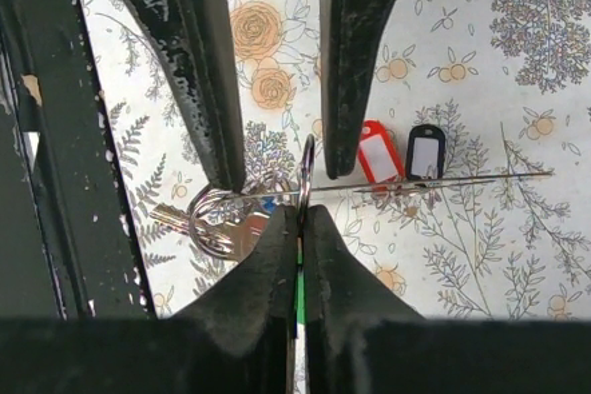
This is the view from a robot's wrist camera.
The gripper's remaining advance to be level with the red-tagged key at pixel <380, 159> is 142 millimetres.
Taken left-right from the claw, the red-tagged key at pixel <380, 159> is located 47 millimetres right.
